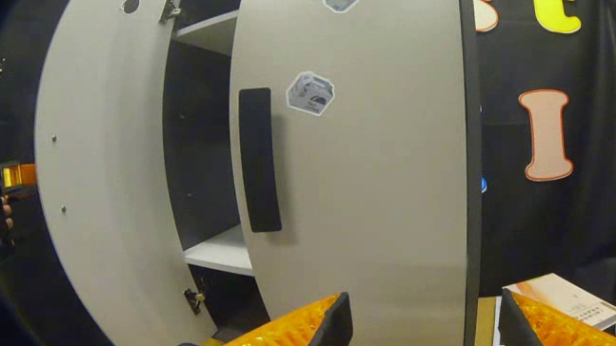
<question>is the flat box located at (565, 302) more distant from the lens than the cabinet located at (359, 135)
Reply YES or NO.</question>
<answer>YES</answer>
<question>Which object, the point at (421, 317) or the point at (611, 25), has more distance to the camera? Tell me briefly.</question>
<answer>It's the point at (611, 25).</answer>
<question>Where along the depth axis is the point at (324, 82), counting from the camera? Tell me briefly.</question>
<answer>Depth: 0.289 m.</answer>
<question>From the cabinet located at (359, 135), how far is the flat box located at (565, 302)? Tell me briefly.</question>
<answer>I'd say 0.588 m.</answer>
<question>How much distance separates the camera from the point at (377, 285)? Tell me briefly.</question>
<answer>I'd say 0.304 m.</answer>
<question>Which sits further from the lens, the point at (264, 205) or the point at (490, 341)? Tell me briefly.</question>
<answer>The point at (490, 341) is further.</answer>
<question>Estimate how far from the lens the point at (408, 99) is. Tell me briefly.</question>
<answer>0.272 m.</answer>
